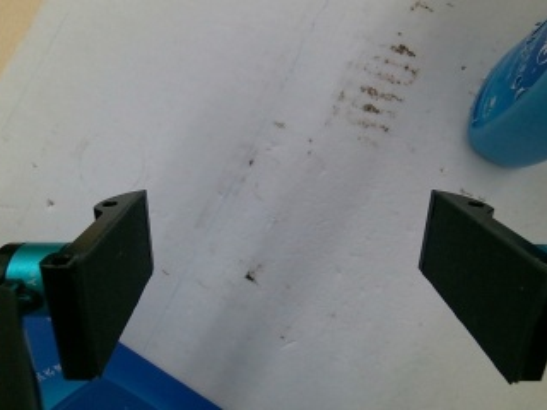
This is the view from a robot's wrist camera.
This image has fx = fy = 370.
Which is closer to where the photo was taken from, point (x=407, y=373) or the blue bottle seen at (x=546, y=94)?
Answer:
The blue bottle seen at (x=546, y=94).
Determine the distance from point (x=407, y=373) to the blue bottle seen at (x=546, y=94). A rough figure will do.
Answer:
Approx. 17cm.
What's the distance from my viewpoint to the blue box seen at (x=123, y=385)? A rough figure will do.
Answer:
Approx. 21cm.
